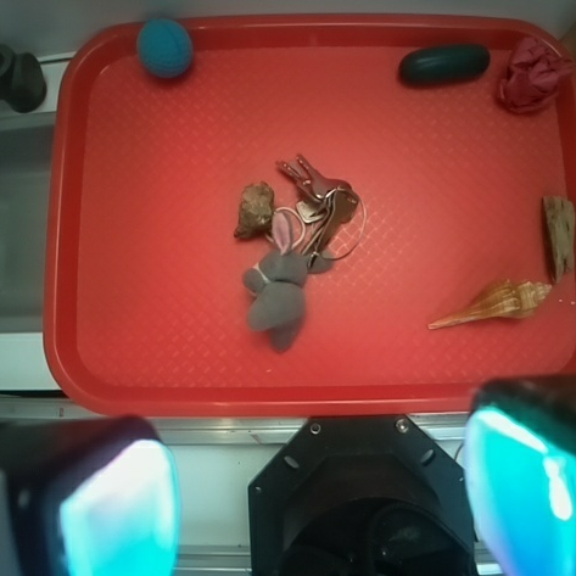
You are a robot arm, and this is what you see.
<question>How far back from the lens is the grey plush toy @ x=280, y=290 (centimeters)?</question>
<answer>The grey plush toy @ x=280, y=290 sits about 26.1 cm away.</answer>
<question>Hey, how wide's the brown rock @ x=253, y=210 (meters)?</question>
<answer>About 0.023 m across.</answer>
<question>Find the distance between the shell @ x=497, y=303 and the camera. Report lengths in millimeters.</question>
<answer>Roughly 277 mm from the viewpoint.</answer>
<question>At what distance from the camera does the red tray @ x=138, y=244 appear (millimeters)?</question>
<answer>Depth: 294 mm.</answer>
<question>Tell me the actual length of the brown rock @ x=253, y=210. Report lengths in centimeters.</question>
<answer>Probably 3.9 cm.</answer>
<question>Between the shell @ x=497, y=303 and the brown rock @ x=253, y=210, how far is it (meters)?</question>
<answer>Straight line: 0.179 m.</answer>
